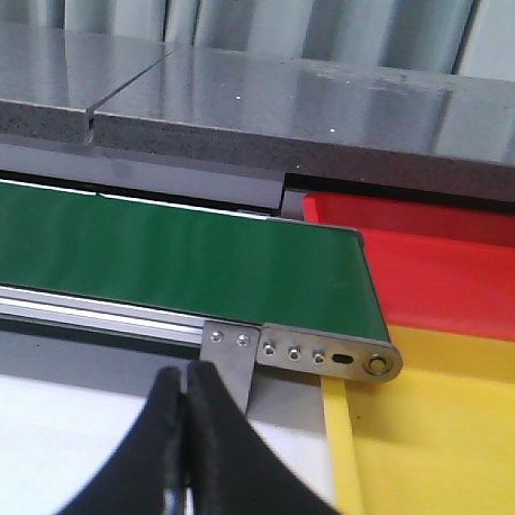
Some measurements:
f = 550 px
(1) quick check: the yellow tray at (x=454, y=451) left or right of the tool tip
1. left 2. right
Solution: 2. right
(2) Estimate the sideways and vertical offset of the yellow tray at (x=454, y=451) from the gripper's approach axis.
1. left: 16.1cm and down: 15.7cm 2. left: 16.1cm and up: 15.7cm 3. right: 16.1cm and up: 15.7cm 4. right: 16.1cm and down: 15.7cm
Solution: 4. right: 16.1cm and down: 15.7cm
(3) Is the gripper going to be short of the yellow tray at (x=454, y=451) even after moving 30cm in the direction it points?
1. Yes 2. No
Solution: 2. No
